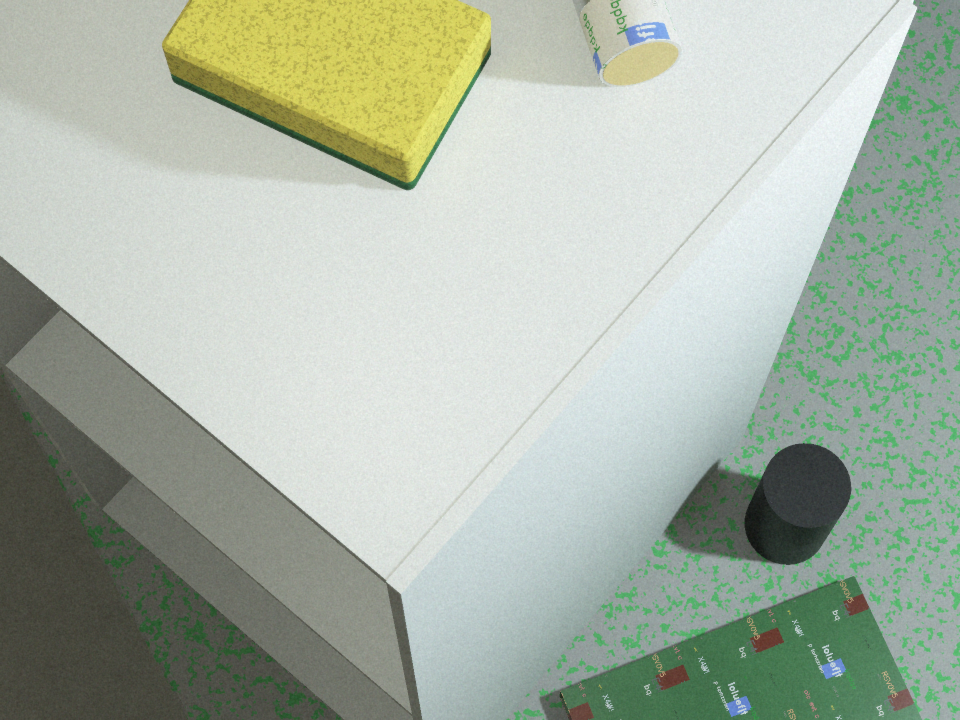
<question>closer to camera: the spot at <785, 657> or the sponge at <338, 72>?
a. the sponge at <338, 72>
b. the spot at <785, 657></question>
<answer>a.</answer>
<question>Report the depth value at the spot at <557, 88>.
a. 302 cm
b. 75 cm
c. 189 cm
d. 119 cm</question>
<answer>b.</answer>
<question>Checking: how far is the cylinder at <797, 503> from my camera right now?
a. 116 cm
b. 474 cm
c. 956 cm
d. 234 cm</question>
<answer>a.</answer>
